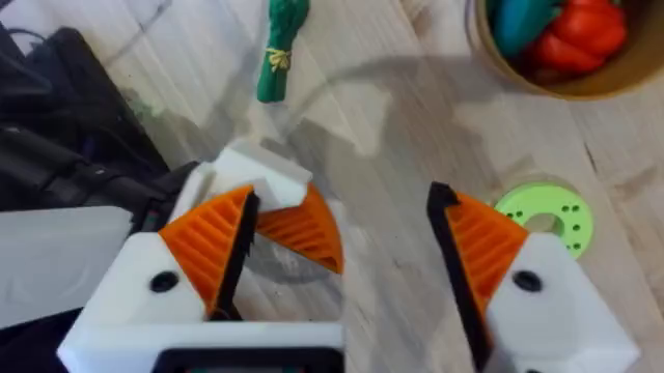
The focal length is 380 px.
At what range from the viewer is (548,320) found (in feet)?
0.341

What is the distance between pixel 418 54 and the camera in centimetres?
34.6

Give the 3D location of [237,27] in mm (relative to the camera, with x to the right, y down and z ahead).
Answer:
(-95, -147, 361)

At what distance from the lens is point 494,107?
0.349 metres

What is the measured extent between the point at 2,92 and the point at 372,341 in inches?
16.04

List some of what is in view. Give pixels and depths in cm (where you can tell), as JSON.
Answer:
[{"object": "vegetable", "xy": [280, 47], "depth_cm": 34.3}, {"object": "bare holder", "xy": [254, 177]}]

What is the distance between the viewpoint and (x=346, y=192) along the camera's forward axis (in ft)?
1.284

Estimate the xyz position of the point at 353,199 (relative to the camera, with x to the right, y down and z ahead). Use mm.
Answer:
(17, 19, 393)

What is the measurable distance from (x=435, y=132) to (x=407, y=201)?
7.5 cm

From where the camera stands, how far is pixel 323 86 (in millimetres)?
365

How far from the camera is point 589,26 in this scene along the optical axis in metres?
0.266

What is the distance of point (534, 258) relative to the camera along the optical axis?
12.5cm

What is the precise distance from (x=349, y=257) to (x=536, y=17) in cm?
27.8

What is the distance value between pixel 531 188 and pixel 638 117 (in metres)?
0.109

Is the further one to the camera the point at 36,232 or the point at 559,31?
the point at 559,31

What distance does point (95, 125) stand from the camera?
13.72 inches

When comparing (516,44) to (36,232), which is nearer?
(36,232)

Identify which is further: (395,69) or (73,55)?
(73,55)
